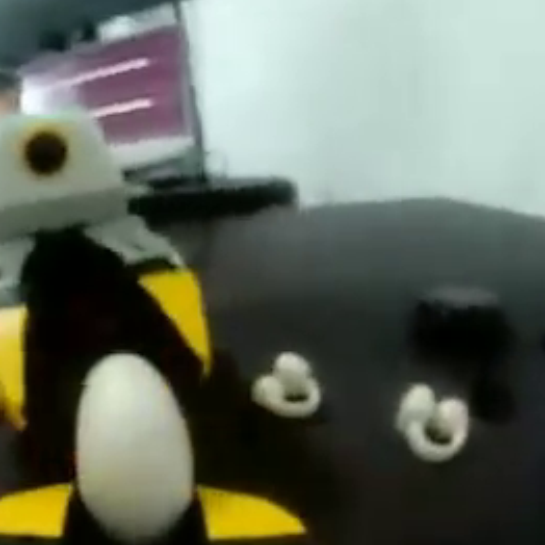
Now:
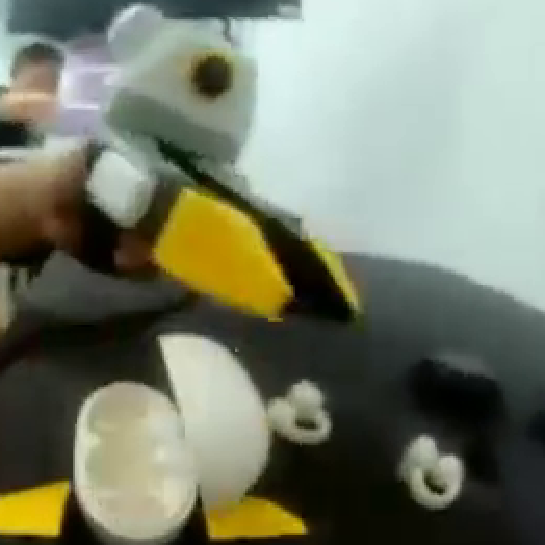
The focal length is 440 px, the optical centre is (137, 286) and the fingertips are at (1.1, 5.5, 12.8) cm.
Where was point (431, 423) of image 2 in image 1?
[431, 366]
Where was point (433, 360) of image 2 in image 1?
[428, 300]
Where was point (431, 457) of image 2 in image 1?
[429, 407]
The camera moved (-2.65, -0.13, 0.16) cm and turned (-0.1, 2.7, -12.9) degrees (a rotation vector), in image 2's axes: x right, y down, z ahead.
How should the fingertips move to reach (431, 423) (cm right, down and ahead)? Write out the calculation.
In image 1: (431, 366)
Lens distortion: too large to triangulate
Depth by eye: about 17.1 cm
Right of the camera: about 14.2 cm
Down from the camera: about 6.7 cm
Offset = (right, down, depth) - fingertips = (14.2, 6.7, 17.1) - (1.1, 5.5, 12.8) = (13.1, 1.2, 4.3) cm
Between the fingers? no
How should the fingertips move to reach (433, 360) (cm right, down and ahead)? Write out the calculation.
In image 1: (428, 300)
Lens distortion: too large to triangulate
Depth by eye: about 20.4 cm
Right of the camera: about 16.6 cm
Down from the camera: about 4.2 cm
Offset = (right, down, depth) - fingertips = (16.6, 4.2, 20.4) - (1.1, 5.5, 12.8) = (15.5, -1.3, 7.6) cm
Between the fingers? no
